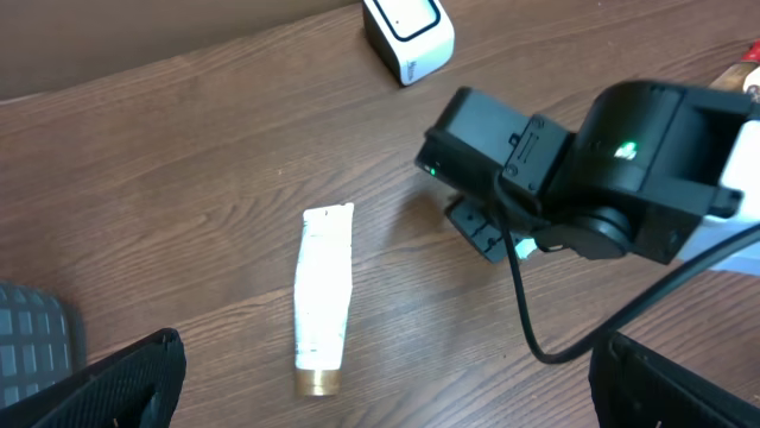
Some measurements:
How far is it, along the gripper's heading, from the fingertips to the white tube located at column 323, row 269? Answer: 30 centimeters.
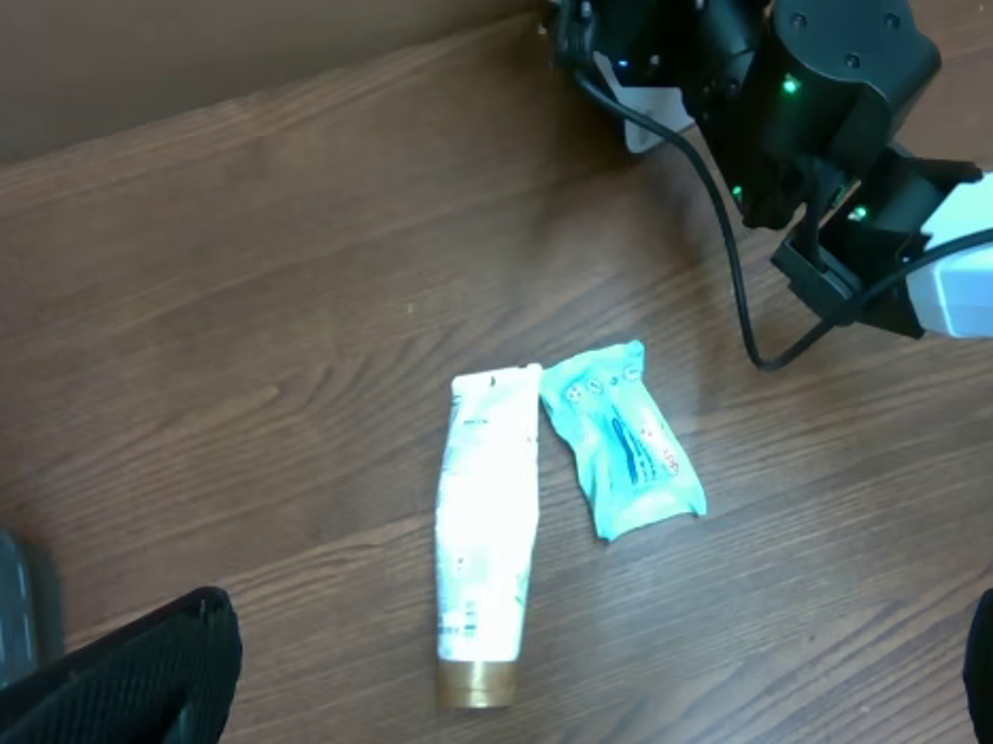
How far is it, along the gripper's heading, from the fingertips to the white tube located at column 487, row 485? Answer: 30 centimeters.
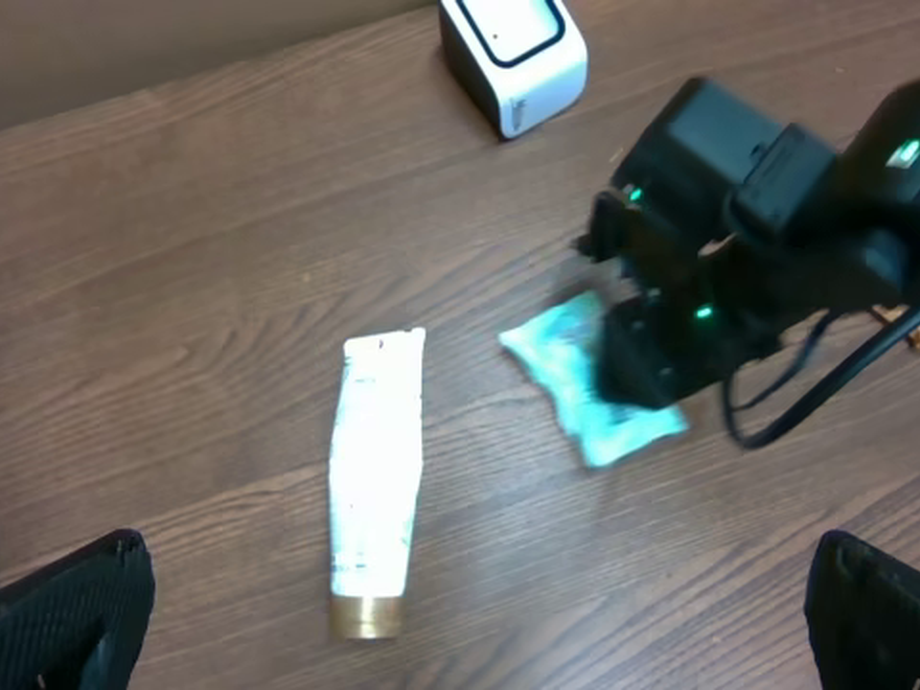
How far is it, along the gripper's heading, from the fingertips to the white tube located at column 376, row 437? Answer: 30 centimeters.
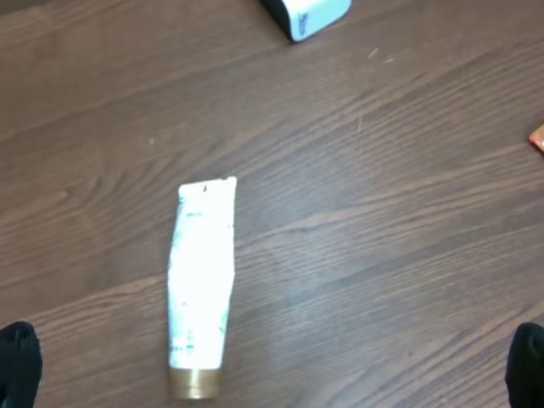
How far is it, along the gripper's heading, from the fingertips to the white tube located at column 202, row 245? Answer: 31 centimeters.
